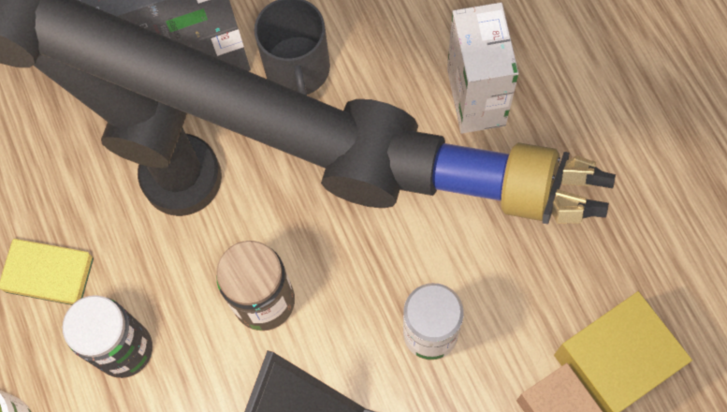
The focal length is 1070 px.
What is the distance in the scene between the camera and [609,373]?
118.9cm

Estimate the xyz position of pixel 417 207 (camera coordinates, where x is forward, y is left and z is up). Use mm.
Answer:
(1336, -68, -2)

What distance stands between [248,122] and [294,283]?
34.7 centimetres

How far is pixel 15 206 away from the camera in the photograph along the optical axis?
1353mm

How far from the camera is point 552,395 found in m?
1.20

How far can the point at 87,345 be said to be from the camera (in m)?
1.15

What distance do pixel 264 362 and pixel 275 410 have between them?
56 millimetres

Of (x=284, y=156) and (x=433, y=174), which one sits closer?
(x=433, y=174)

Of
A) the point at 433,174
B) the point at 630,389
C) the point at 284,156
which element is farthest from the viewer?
the point at 284,156

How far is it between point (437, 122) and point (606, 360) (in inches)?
14.79

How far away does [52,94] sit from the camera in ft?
4.60

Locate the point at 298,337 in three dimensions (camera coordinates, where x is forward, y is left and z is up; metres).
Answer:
(1.288, 0.078, -0.159)

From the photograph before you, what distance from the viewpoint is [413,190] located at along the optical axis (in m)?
1.04

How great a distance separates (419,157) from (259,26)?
1.292 feet

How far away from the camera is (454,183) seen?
1.02 metres

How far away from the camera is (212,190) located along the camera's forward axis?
4.344 ft

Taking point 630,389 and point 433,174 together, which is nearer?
point 433,174

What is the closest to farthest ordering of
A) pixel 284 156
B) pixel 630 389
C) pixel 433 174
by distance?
pixel 433 174 → pixel 630 389 → pixel 284 156

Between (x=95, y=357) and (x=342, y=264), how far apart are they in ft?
1.06

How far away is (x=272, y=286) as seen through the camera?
3.814 feet

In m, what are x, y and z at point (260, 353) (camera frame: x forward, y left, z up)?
(1.284, 0.124, -0.178)

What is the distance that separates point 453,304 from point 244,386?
0.28 meters
